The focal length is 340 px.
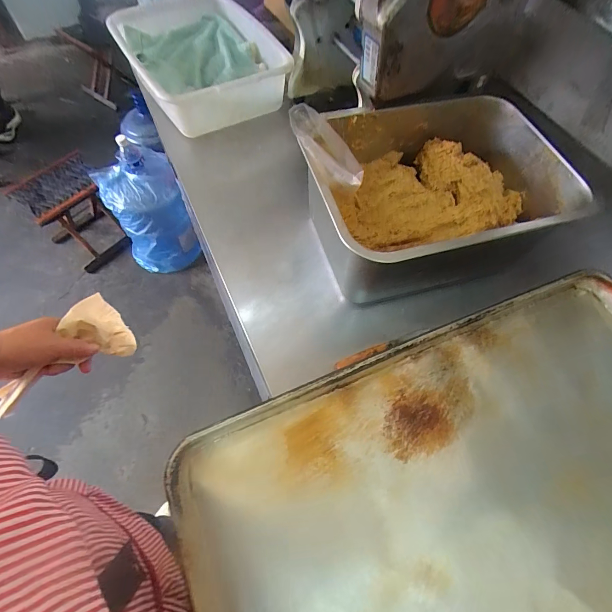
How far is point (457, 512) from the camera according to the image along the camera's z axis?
34.7 cm

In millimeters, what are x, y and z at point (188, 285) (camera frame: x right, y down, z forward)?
(-497, -89, 1443)

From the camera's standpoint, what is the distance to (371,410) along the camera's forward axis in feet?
1.279

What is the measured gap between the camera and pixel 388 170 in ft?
1.857

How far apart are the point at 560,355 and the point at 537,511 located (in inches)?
7.36

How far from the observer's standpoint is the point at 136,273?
1458 mm

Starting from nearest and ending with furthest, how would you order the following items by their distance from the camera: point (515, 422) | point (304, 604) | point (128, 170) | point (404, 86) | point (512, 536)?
1. point (304, 604)
2. point (512, 536)
3. point (515, 422)
4. point (404, 86)
5. point (128, 170)

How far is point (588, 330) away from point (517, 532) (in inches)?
10.80

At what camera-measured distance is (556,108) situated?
85.2cm

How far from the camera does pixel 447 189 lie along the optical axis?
1.745ft

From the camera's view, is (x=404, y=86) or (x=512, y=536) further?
(x=404, y=86)

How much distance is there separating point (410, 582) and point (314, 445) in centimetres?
14.7

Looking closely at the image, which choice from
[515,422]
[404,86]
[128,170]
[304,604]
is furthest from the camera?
[128,170]

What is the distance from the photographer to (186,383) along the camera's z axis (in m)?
1.277

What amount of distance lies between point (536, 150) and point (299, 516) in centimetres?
58.5

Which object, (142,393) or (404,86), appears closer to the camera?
(404,86)

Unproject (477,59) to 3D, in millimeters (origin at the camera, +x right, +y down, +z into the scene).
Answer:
(273, -393, 543)

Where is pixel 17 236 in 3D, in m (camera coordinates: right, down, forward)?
(-1.235, -0.298, 1.459)

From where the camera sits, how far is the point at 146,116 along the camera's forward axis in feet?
4.221

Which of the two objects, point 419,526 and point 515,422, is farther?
point 515,422

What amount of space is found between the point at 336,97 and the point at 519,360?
0.682 m

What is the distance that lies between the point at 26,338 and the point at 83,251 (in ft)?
4.066

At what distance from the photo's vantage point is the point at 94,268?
4.769ft
